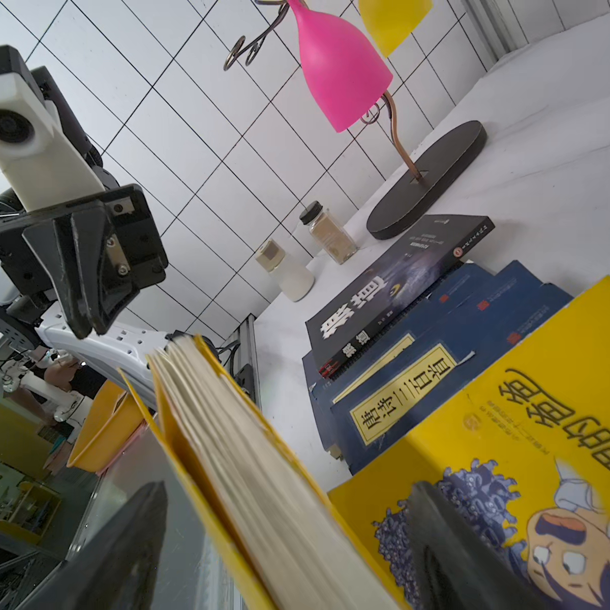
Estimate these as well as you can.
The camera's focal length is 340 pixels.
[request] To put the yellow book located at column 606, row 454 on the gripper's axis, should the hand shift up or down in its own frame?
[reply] Down.
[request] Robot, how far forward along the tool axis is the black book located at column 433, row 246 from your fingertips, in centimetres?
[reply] ~28.3 centimetres.
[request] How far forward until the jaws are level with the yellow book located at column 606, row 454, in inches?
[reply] ~2.1 inches.
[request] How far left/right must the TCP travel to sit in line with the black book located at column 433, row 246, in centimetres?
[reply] 15.1 centimetres to the right.
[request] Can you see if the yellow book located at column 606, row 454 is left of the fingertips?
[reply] No.
